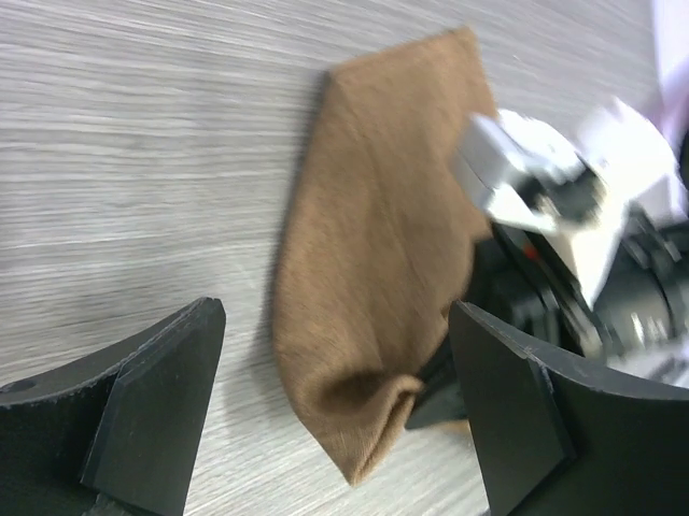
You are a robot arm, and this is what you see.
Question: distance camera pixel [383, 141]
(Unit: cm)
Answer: 27.7 cm.

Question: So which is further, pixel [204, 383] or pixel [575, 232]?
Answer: Pixel [575, 232].

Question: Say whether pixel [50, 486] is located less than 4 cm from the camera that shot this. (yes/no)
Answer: No.

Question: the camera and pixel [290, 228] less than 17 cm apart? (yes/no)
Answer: No.

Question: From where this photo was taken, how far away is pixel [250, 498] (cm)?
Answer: 20.9 cm.

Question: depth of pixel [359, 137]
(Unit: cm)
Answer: 26.3 cm.

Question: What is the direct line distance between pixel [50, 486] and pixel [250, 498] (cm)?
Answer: 16.8 cm.

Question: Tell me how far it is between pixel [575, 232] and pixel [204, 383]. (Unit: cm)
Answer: 13.8 cm.

